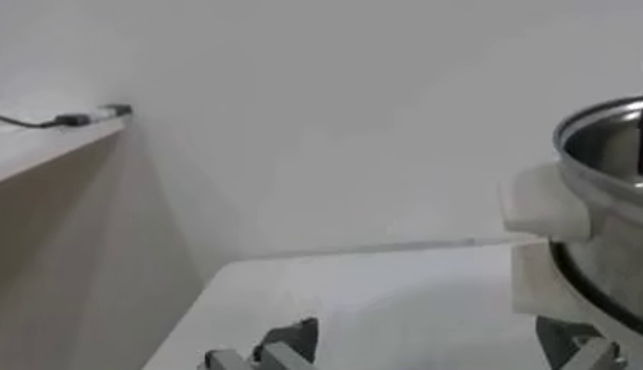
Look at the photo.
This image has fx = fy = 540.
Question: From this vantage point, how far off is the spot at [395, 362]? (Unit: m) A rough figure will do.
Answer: 0.49 metres.

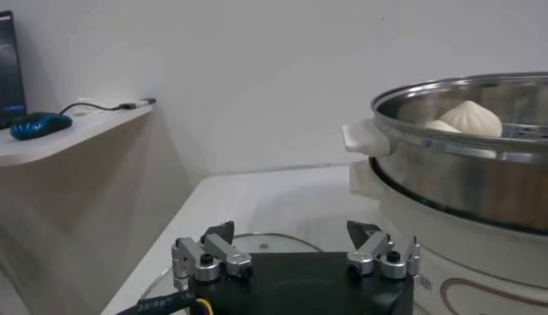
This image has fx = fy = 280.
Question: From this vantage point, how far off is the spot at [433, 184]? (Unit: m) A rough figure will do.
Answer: 0.25 metres.

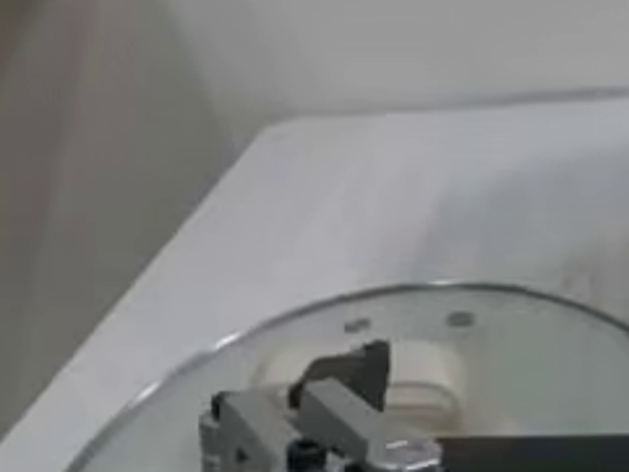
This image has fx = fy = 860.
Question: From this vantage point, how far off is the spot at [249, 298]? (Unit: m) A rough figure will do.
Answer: 0.52 metres.

